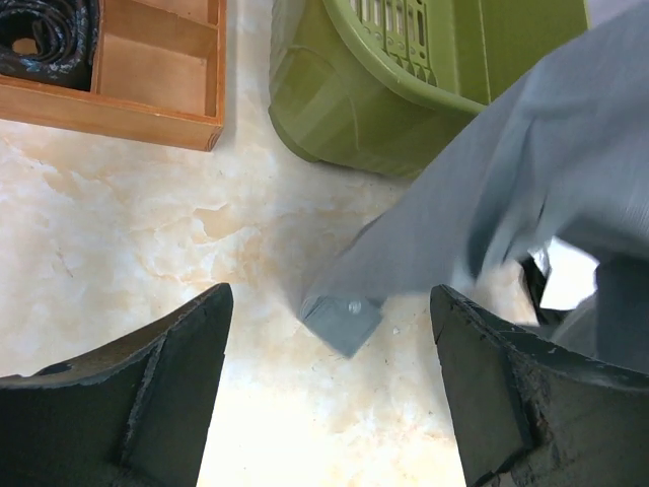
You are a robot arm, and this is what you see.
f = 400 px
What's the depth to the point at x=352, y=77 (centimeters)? 25.4 cm
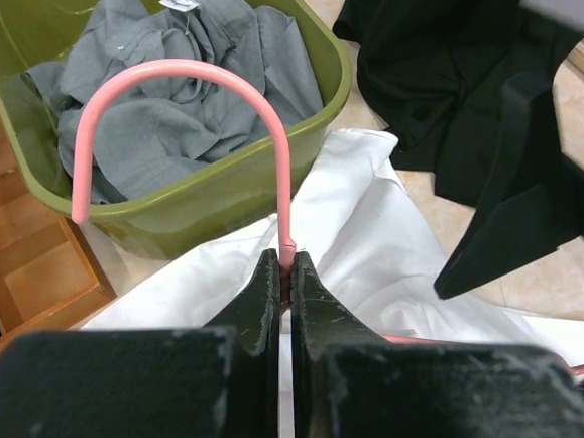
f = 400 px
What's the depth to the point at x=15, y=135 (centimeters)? 28.7 cm
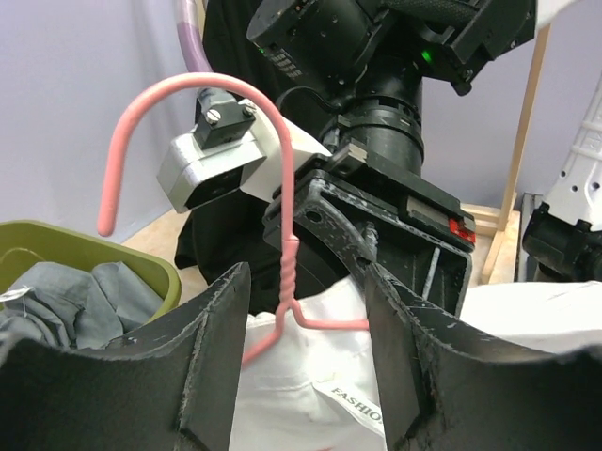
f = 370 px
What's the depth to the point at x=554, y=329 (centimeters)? 20.3 cm
